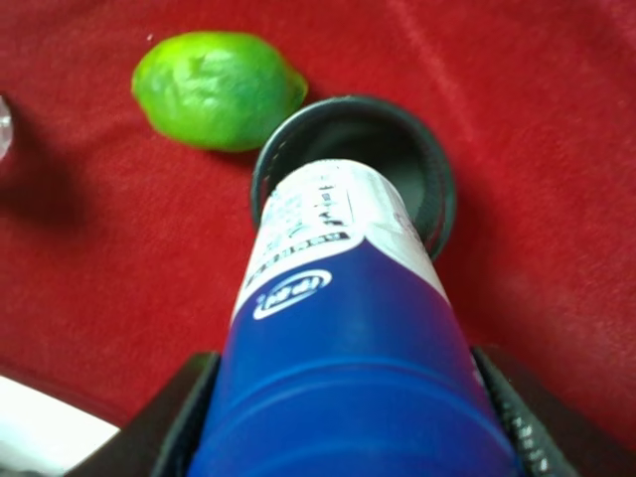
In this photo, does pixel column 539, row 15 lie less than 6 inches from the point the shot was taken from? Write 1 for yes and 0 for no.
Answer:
0
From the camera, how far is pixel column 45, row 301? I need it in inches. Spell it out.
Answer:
fifteen inches
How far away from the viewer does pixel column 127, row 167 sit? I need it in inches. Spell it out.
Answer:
fourteen inches
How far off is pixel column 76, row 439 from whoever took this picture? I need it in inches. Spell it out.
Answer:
fifteen inches
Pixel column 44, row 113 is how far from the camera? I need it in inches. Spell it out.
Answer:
fourteen inches
